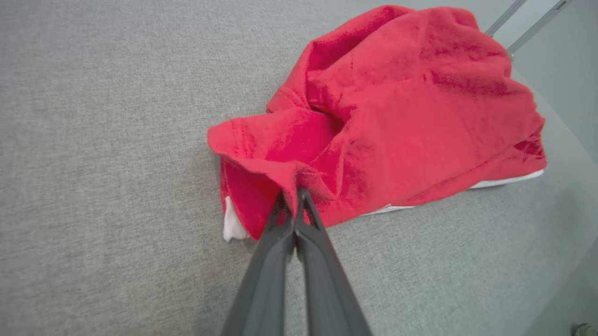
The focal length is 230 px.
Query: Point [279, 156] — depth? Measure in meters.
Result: Approximately 0.126 meters.
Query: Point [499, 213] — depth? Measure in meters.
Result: Approximately 0.213 meters.
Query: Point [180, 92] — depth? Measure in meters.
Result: Approximately 0.161 meters.
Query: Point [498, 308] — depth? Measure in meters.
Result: Approximately 0.172 meters.
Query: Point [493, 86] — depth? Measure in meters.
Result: Approximately 0.174 meters.
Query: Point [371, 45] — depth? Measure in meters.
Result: Approximately 0.151 meters.
